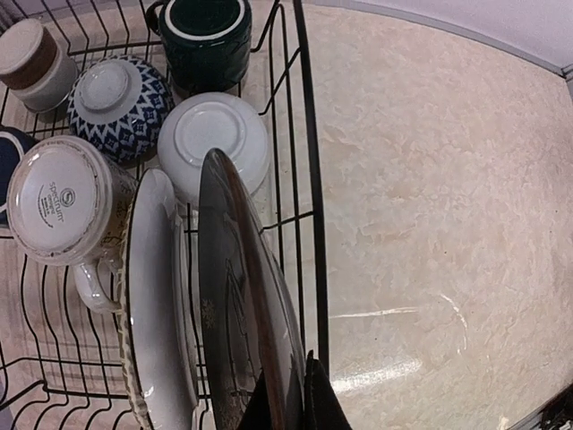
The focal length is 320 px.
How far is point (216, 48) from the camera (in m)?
0.232
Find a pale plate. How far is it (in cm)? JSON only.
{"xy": [162, 399], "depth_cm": 11.2}
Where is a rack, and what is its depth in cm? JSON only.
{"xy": [60, 365], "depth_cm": 26.2}
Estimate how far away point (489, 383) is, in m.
0.373
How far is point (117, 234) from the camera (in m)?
0.198
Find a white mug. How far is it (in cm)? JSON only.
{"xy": [70, 197], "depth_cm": 16.7}
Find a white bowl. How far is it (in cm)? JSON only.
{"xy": [211, 120], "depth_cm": 25.2}
